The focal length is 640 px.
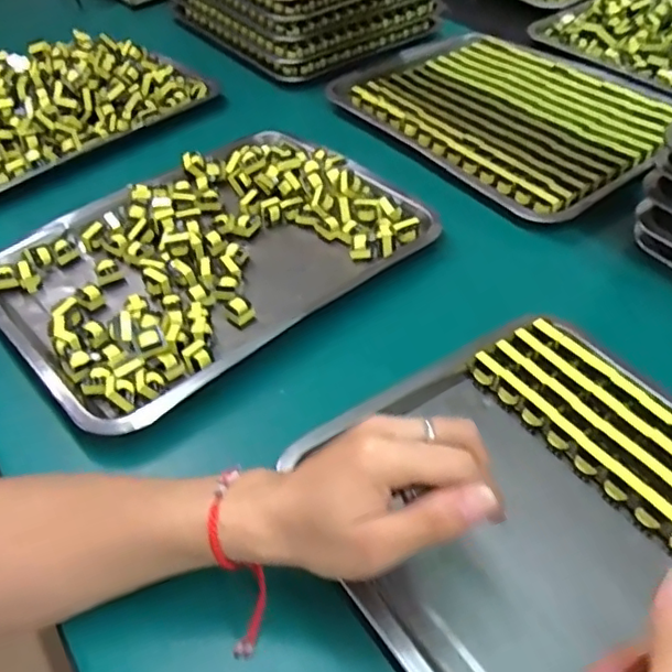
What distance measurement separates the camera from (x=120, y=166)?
0.771 meters

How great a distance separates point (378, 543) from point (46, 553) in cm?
18.4

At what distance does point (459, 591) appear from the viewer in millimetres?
435

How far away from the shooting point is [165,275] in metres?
0.584

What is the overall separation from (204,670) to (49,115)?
0.653 meters

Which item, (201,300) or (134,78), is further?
(134,78)

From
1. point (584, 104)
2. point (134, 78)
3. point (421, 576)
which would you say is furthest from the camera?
point (134, 78)

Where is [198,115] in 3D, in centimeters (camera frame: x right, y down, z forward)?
(-17.9, -28.6, 83.0)

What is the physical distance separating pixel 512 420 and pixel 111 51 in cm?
70.1

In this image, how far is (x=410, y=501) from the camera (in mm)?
308

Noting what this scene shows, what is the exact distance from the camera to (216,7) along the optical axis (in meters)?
0.953

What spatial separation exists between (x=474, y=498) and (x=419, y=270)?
1.100ft

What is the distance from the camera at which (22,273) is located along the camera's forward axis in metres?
0.578

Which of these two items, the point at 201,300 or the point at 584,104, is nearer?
the point at 201,300

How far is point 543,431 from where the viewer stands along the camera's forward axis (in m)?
0.460

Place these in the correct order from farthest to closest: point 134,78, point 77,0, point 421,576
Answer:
point 77,0
point 134,78
point 421,576

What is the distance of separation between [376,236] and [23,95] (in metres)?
0.479

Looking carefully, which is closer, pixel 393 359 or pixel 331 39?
pixel 393 359

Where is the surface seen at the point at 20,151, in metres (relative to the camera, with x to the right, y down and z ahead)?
(-0.359, -0.209, 0.716)

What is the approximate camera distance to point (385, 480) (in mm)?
307

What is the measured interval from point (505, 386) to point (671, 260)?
24.2cm

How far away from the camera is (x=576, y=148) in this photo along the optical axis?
0.710 meters

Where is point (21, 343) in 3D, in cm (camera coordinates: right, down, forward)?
(-26.3, 0.6, 51.9)
